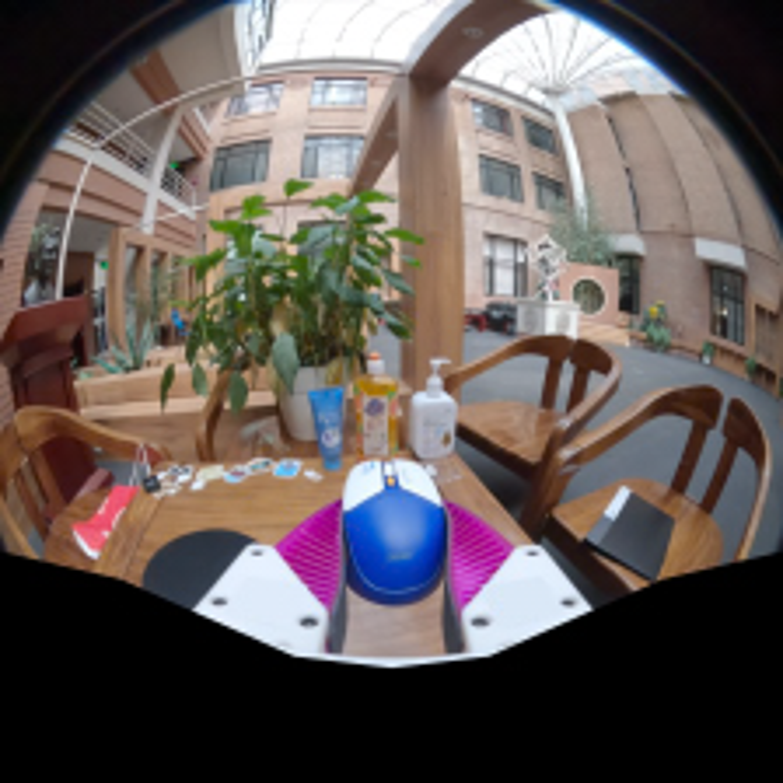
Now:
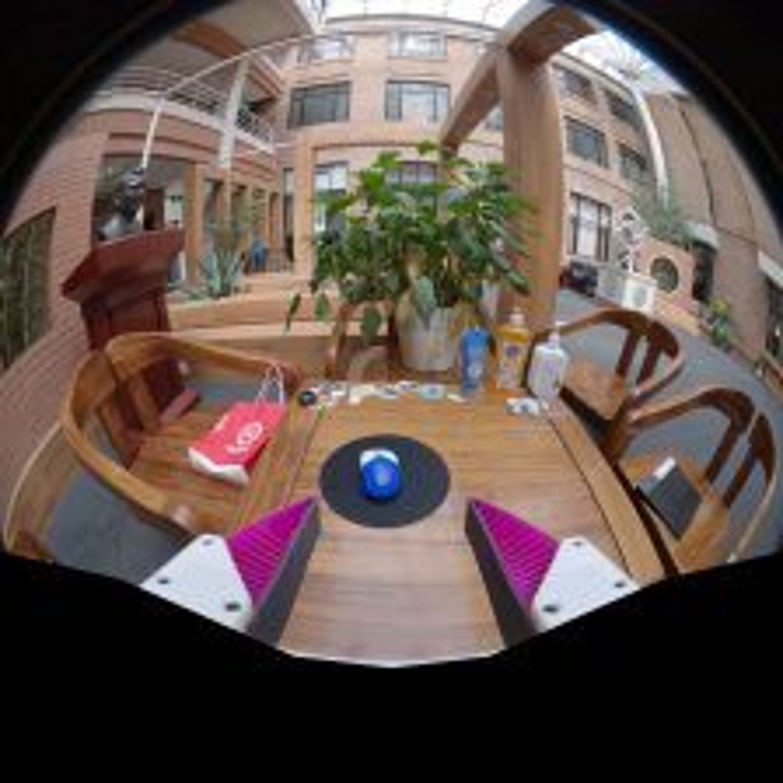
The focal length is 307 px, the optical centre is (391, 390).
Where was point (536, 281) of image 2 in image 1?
[437, 323]
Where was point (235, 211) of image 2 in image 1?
[155, 280]
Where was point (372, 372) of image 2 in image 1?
[254, 447]
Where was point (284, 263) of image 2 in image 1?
hidden
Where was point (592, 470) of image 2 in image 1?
hidden
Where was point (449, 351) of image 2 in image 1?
hidden
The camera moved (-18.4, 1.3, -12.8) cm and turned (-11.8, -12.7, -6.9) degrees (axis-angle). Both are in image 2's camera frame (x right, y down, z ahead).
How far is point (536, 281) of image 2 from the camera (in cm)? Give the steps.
Same point in image 1: (437, 323)
Lens distortion: too large to triangulate
Depth ≈ 159.0 cm
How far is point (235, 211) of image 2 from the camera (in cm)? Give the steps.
Same point in image 1: (155, 280)
Lens distortion: too large to triangulate
Depth ≈ 457.6 cm
